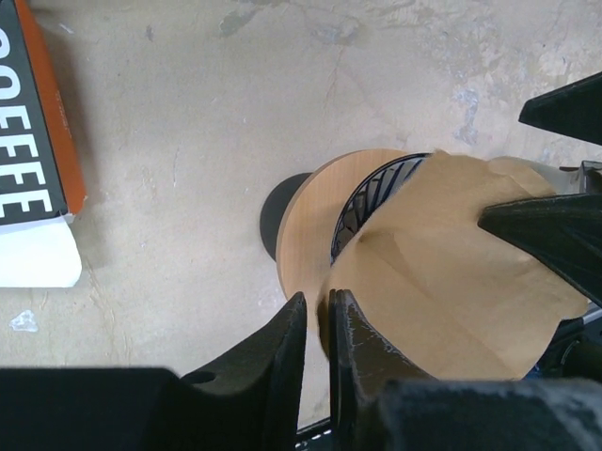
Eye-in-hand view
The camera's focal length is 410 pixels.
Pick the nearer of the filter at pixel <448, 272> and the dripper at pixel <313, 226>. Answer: The filter.
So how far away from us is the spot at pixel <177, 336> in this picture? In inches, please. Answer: 13.9in.
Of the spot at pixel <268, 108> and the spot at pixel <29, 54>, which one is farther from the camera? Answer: The spot at pixel <268, 108>.
